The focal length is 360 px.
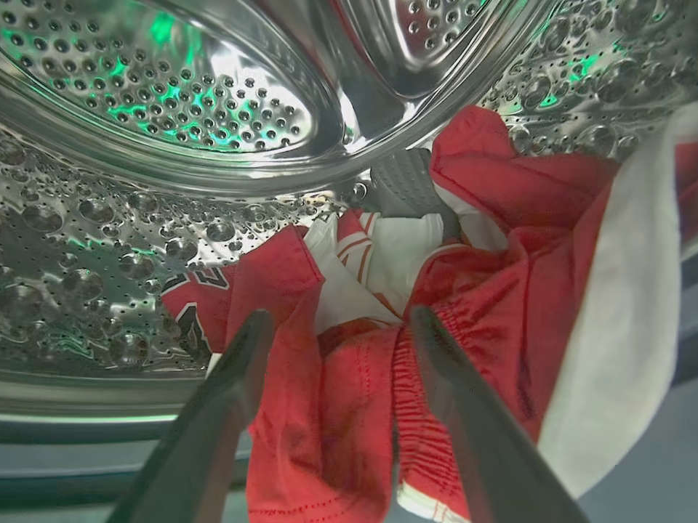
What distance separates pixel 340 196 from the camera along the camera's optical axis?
33.5cm

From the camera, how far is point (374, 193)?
1.030 ft

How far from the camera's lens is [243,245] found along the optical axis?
313mm

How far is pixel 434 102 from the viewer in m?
0.311

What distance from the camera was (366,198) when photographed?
1.053ft

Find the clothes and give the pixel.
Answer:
(488, 240)

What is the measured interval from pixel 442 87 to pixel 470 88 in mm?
23

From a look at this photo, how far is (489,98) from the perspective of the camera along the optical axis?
29.3cm

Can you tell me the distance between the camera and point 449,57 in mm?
295

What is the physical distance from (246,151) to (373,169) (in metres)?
0.116

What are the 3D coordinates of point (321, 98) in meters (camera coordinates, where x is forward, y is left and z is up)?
(0.305, 0.023, 0.138)

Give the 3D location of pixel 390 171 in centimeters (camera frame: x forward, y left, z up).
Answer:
(30.2, -3.4, 7.4)

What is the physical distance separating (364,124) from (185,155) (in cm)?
16.3

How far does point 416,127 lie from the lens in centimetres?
32.0

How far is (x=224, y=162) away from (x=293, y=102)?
0.274 ft
